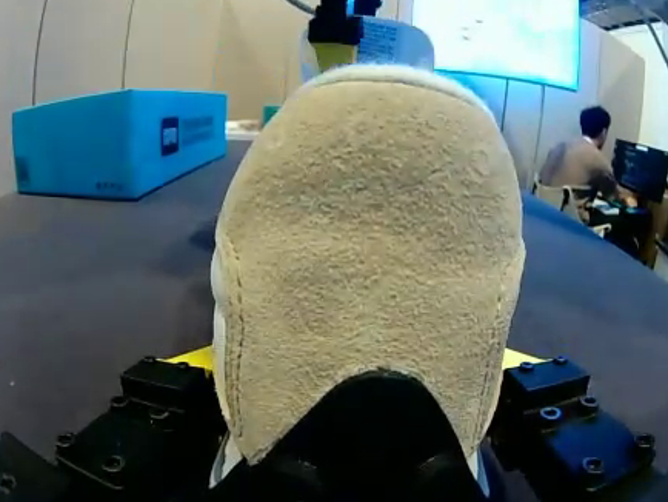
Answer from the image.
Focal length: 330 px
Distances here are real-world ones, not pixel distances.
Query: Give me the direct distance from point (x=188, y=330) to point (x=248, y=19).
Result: The distance is about 278 cm.
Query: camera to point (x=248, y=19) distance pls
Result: Around 209 cm.
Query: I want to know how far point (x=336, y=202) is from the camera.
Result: Maybe 7 cm.
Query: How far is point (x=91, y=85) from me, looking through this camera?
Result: Approximately 166 cm.
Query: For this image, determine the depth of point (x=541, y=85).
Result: Depth: 137 cm.
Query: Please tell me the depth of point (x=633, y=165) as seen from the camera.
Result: Looks like 156 cm.
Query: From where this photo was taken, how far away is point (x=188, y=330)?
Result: 17 cm, roughly.
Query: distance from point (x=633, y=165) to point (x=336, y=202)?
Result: 270 cm or so.
